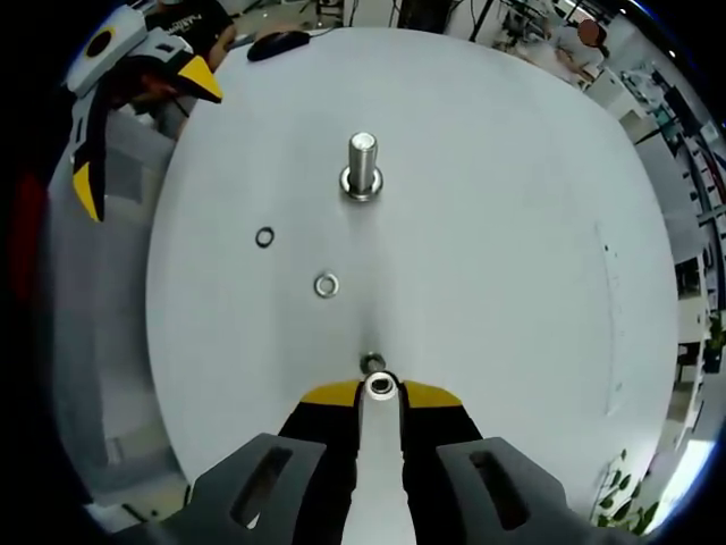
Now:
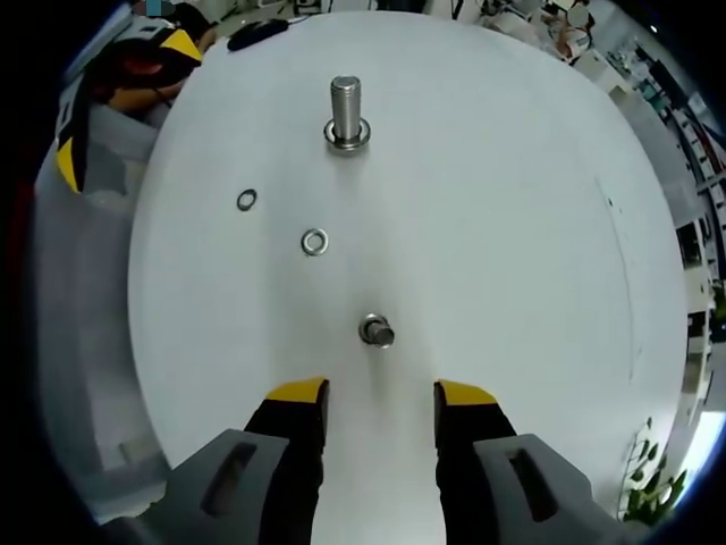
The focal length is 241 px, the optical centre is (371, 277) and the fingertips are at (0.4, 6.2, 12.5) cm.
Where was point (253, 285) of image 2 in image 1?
[269, 317]
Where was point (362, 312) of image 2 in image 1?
[364, 350]
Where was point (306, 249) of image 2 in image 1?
[318, 292]
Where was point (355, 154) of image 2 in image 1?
[368, 203]
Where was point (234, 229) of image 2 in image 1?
[251, 264]
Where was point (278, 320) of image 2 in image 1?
[290, 350]
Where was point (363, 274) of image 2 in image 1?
[367, 317]
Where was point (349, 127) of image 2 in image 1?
[364, 180]
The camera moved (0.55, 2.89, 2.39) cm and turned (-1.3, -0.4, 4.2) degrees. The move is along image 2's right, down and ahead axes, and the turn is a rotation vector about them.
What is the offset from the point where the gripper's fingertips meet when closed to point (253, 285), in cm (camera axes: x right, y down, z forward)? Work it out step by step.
In image 1: (269, 317)
Lens distortion: too large to triangulate
Depth: about 15.5 cm
Right of the camera: about -8.3 cm
Down from the camera: about 0.5 cm
Offset = (right, down, depth) - fingertips = (-8.3, 0.5, 15.5) - (0.4, 6.2, 12.5) = (-8.7, -5.7, 3.0) cm
If I closed now, would that point be between the fingertips? no
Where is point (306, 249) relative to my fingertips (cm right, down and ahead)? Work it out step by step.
In image 1: (318, 292)
Lens distortion: small
Corrected for the turn = (318, 292) rotated by (1.3, 0.4, -4.2) degrees = (321, 290)
Parallax in y = 290 - 249 = 41 px
Pixels from centre = 290 - 277 = 13 px
Depth = (focal length * move down - pixels from centre * move ahead) / parallax = (241 * 2.89 - 13 * 2.39) / 41 = (696.49 - 31.07) / 41 = 665.42 / 41 = 16.2 cm
Right of the camera = (x - centre x) * depth / focal length = (306 - 371) * 16.2 / 241 = -4.4 cm
Down from the camera = (y - centre y) * depth / focal length = (249 - 277) * 16.2 / 241 = -1.9 cm
Offset = (right, down, depth) - fingertips = (-4.4, -1.9, 16.2) - (0.4, 6.2, 12.5) = (-4.8, -8.1, 3.7) cm
If I closed now, would that point be between the fingertips? no
